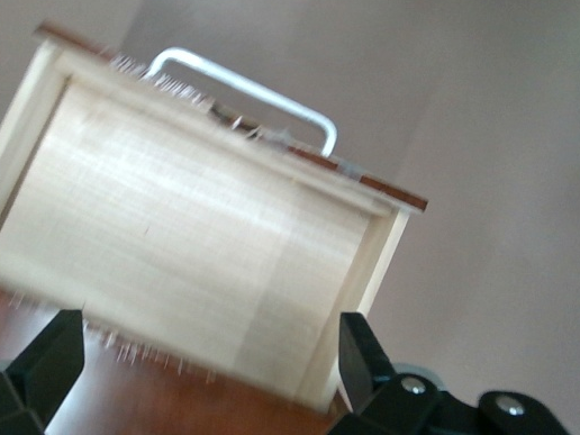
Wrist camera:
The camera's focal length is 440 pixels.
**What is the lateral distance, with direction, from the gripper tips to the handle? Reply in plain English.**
The left/right displacement of the handle relative to the tool tip is 3.9 centimetres left.

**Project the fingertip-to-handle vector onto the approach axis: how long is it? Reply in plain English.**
The along-axis distance from the fingertips to the handle works out to 21.1 centimetres.

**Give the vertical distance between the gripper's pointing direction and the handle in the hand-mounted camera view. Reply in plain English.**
The up/down offset of the handle from the tool axis, in the gripper's frame, is 13.9 centimetres up.

